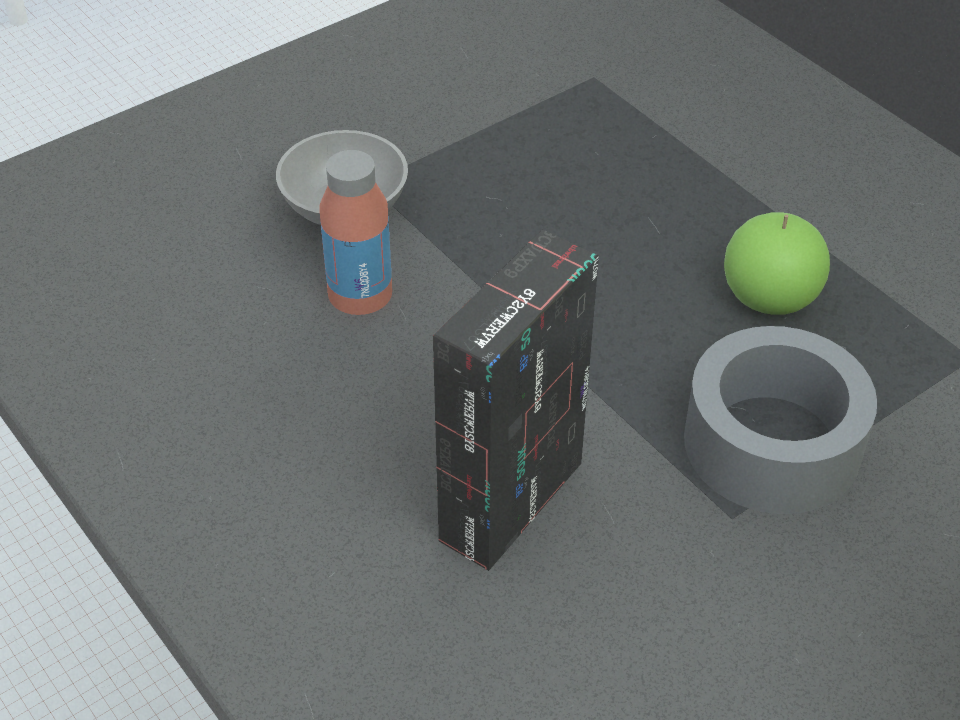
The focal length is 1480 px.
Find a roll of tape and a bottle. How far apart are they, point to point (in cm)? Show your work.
Roll of tape: at (795, 380), depth ≈ 91.7 cm
Bottle: at (355, 235), depth ≈ 93.2 cm
Gap across the image ≈ 28.9 cm
Depth gap = 93.2 - 91.7 = 1.5 cm
Distance = sqrt(gap across the image^2 + depth gap^2) = sqrt(28.9^2 + 1.5^2) = 28.9 cm
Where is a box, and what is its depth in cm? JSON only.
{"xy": [512, 396], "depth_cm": 75.7}
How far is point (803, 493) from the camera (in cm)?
85.8
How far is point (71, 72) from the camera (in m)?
2.186
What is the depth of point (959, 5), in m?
1.261
